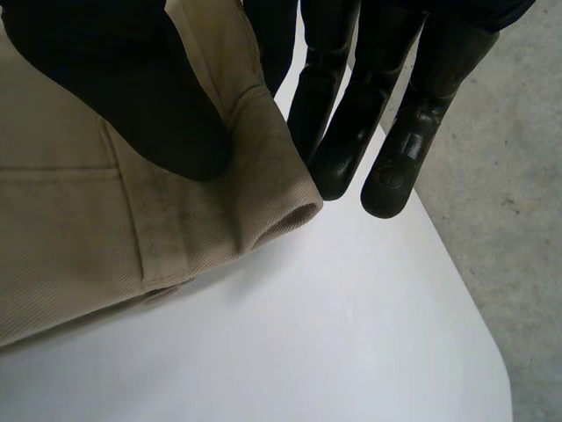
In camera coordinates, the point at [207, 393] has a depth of 14 centimetres.
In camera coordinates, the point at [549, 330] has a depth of 50 centimetres.
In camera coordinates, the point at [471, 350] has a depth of 43 centimetres.
